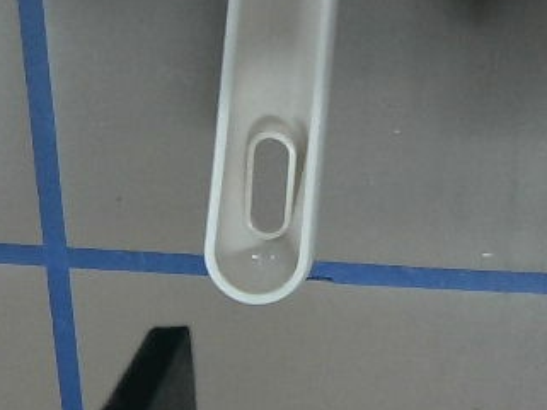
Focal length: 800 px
Query: Could you estimate how far the spot at pixel <500, 271> is from the camera? [metres] Round it. Answer in JSON.
Result: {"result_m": 0.32}
Query: Say which is nearer to the lens: the spot at pixel <230, 293> or the spot at pixel <126, 283>. Answer in JSON.
Result: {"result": "spot at pixel <230, 293>"}
Query: Distance from the spot at pixel <358, 301> to the spot at pixel <230, 293>? [metres] Round it. Answer in JSON.
Result: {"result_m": 0.12}
Query: how far away is the spot at pixel <239, 407> from the camera in this shot
[metres] Round it. Answer in JSON.
Result: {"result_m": 0.37}
